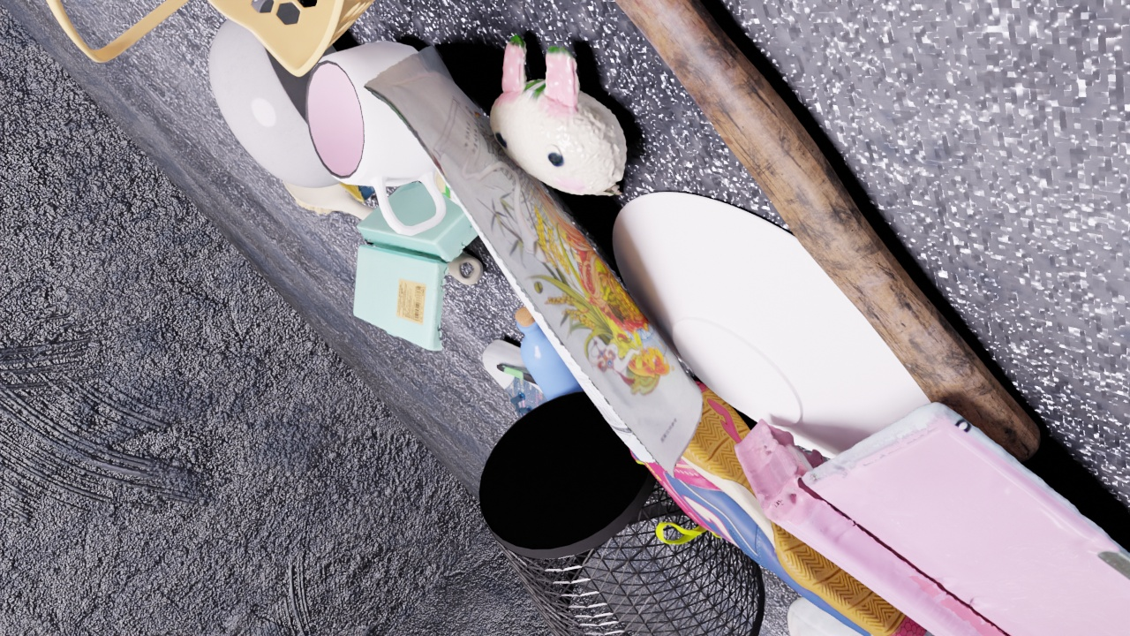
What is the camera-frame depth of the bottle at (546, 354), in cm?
75.4
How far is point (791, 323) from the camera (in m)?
0.47
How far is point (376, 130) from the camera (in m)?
0.48
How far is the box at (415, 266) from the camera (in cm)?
66.1
